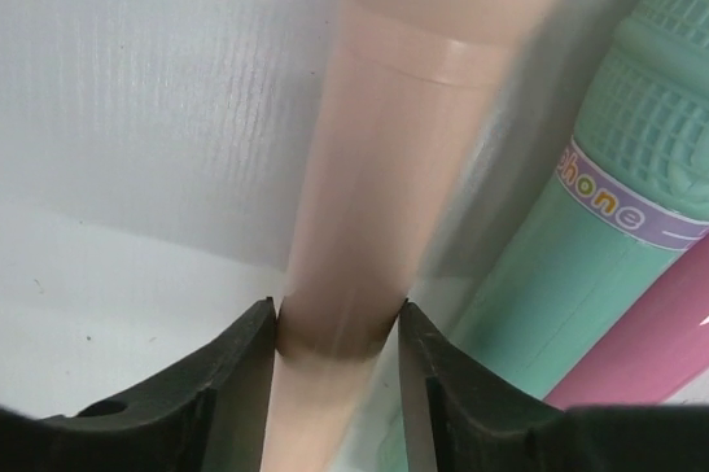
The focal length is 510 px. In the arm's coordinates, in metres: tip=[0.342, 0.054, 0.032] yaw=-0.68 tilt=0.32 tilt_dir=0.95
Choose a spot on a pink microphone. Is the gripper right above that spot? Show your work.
Pink microphone: at (707, 305)
Where the gripper would land: (338, 313)
Gap right in the picture ≈ 0.092 m
Gap up in the picture ≈ 0.018 m
Picture right, in the arm's axes = (cos(yaw), sin(yaw)) = (cos(-0.68), sin(-0.68)) = (0.778, -0.629)
Picture up, in the arm's axes = (-sin(yaw), cos(yaw)) = (0.629, 0.778)
Move = gap right · picture right + gap up · picture up = 0.092 · (0.778, -0.629) + 0.018 · (0.629, 0.778) = (0.083, -0.044) m
Goal = tip + move = (0.342, 0.054) + (0.083, -0.044) = (0.425, 0.010) m
Distance to move = √(0.083² + (-0.044)²) = 0.094 m
Lined up (within 0.02 m)? 0.094 ≥ 0.02, so no
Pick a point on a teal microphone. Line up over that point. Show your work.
Teal microphone: at (665, 156)
Where the gripper would land: (338, 313)
Gap right in the picture ≈ 0.065 m
Gap up in the picture ≈ 0.059 m
Picture right, in the arm's axes = (cos(yaw), sin(yaw)) = (cos(-0.68), sin(-0.68)) = (0.778, -0.629)
Picture up, in the arm's axes = (-sin(yaw), cos(yaw)) = (0.629, 0.778)
Move = gap right · picture right + gap up · picture up = 0.065 · (0.778, -0.629) + 0.059 · (0.629, 0.778) = (0.088, 0.005) m
Goal = tip + move = (0.342, 0.054) + (0.088, 0.005) = (0.430, 0.059) m
Distance to move = √(0.088² + 0.005²) = 0.088 m
Lined up before moving (within 0.02 m)? 0.088 ≥ 0.02, so no
